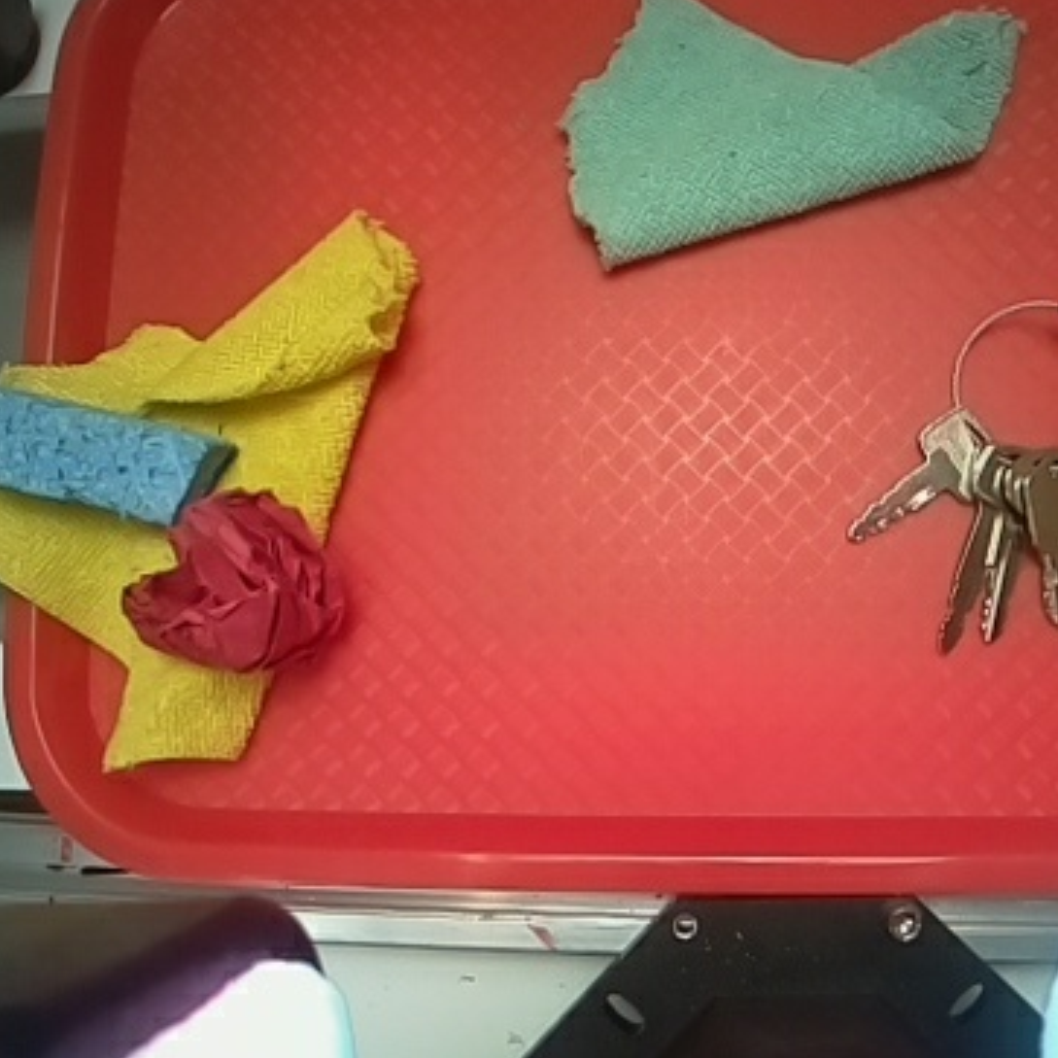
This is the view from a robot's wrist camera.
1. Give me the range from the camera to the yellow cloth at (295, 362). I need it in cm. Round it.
26 centimeters
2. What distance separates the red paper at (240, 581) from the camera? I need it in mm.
238 millimeters
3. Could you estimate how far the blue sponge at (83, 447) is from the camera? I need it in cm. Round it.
25 centimeters
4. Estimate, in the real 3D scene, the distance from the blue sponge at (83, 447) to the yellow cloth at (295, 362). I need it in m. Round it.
0.06 meters
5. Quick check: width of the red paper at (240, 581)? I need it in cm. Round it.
4 centimeters
